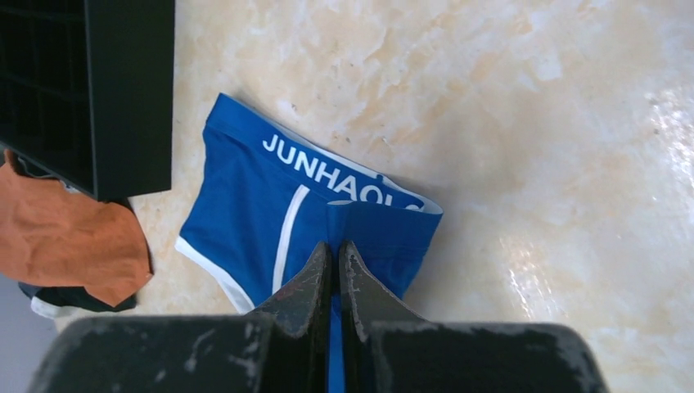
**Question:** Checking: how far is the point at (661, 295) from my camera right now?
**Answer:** The z-distance from the camera to the point at (661, 295) is 7.1 in.

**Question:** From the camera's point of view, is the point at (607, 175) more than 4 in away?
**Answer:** Yes.

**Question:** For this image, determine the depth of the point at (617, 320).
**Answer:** The point at (617, 320) has a depth from the camera of 7.6 in.

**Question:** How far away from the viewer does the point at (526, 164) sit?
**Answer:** From where the picture was taken, the point at (526, 164) is about 8.0 in away.

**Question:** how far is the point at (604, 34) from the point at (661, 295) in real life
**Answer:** In the real scene, the point at (661, 295) and the point at (604, 34) are separated by 5.4 in, point to point.

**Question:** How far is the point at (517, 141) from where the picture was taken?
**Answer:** From the lens, the point at (517, 141) is about 8.0 in away.

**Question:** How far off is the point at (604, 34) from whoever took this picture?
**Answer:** From the lens, the point at (604, 34) is about 6.9 in away.

